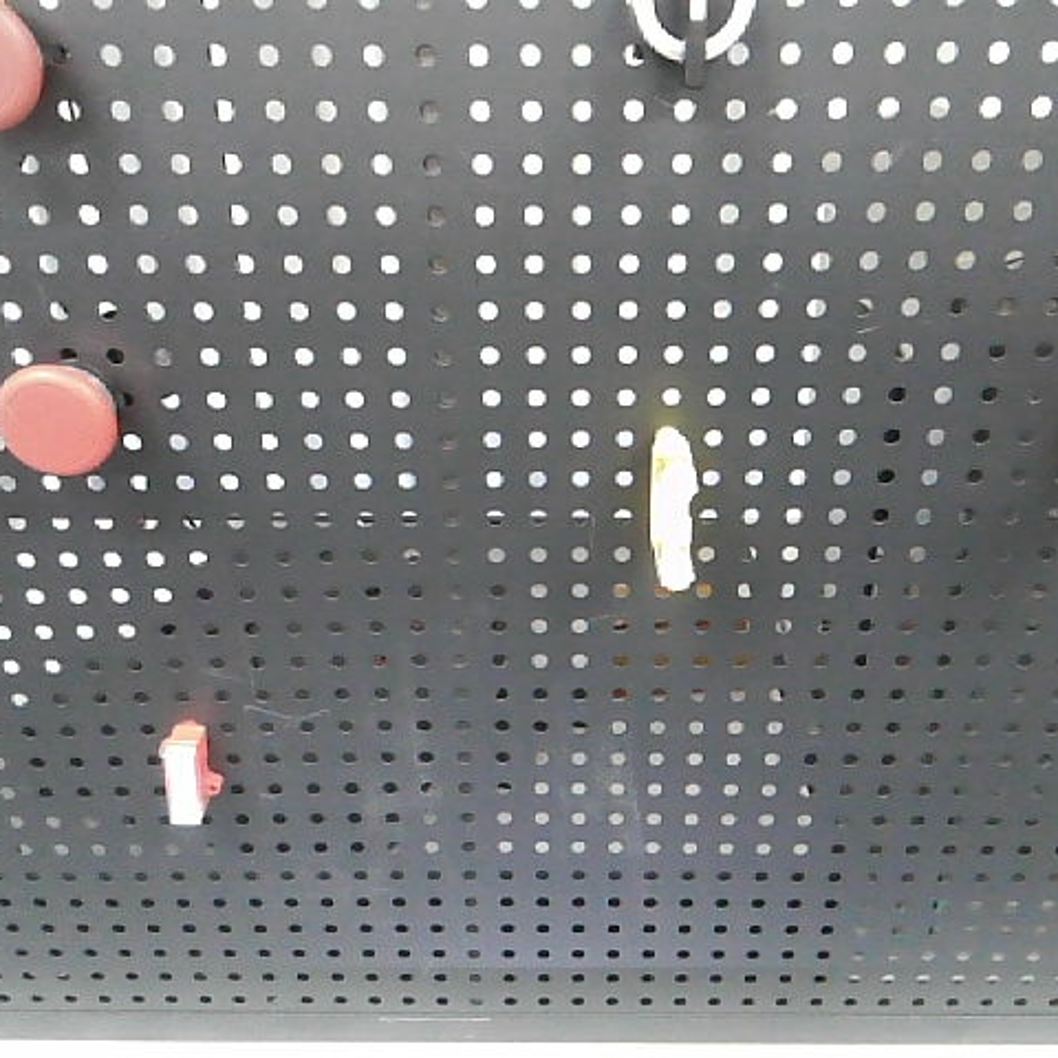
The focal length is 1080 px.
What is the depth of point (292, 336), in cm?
36.7
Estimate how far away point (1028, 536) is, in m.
0.41
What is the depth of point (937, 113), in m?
0.34
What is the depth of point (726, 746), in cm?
44.1
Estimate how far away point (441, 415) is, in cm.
38.3
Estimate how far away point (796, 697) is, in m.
0.43
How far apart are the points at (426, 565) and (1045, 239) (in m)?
0.24
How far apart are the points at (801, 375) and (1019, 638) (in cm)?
14.5
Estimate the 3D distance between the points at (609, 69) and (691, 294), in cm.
7.5
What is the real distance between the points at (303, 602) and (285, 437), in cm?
6.8
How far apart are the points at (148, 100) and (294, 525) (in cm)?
14.9
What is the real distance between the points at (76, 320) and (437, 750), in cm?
21.3
